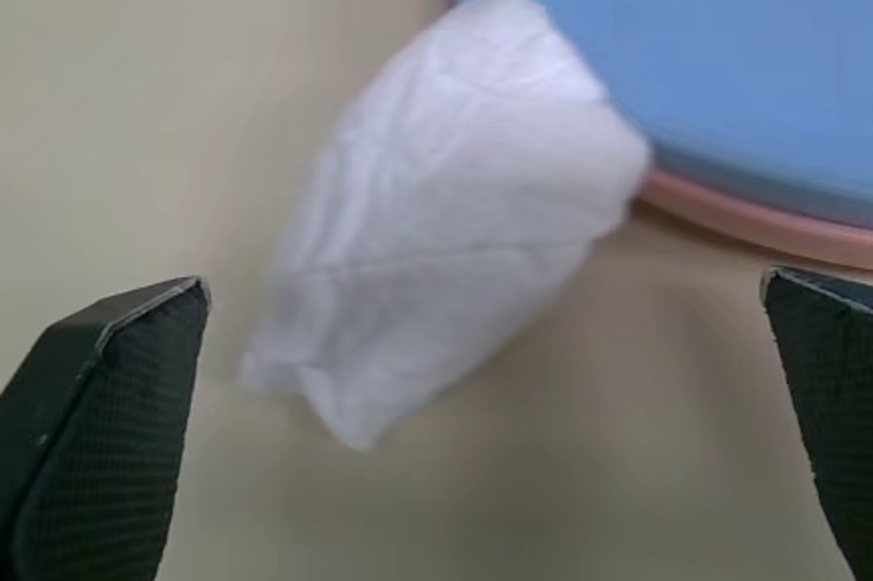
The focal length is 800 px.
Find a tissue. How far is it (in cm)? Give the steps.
Pixel: (449, 214)
Endpoints: (271, 391), (581, 61)
Size in the image = sqrt((581 - 271)^2 + (391 - 61)^2) = 453 px
Actual size ≈ 7.2 cm
Distance = focal length * actual size / size in the image = 800 * 7.2 / 453 = 12.7 cm
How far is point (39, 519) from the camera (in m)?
0.060
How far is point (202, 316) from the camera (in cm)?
10.0
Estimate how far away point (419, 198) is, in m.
0.119
